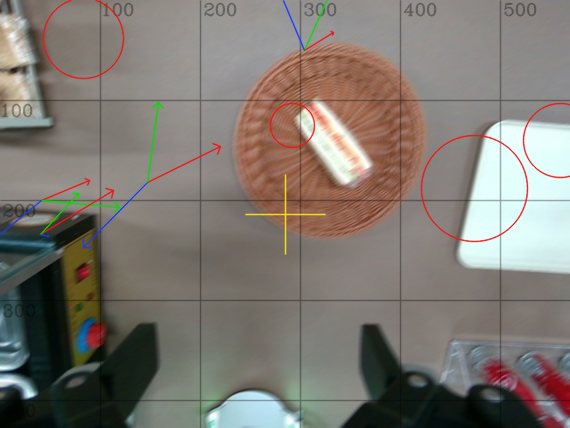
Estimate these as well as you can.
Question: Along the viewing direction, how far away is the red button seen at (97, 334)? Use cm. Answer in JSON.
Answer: {"answer_cm": 59.9}

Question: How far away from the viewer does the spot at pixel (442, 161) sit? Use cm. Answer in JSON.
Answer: {"answer_cm": 59.7}

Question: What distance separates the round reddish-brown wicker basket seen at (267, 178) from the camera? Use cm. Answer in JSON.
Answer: {"answer_cm": 58.0}

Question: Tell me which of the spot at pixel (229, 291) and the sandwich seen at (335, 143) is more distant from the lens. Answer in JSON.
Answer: {"answer": "spot at pixel (229, 291)"}

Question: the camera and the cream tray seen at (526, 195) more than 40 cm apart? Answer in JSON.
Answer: {"answer": true}

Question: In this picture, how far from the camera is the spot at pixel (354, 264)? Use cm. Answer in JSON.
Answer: {"answer_cm": 64.8}

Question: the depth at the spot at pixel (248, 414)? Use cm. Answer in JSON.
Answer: {"answer_cm": 66.6}

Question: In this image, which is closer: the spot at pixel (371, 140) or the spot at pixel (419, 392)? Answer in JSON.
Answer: {"answer": "spot at pixel (419, 392)"}

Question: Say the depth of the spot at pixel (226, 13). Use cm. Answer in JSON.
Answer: {"answer_cm": 52.4}

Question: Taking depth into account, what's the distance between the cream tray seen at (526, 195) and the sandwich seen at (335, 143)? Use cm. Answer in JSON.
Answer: {"answer_cm": 38.7}

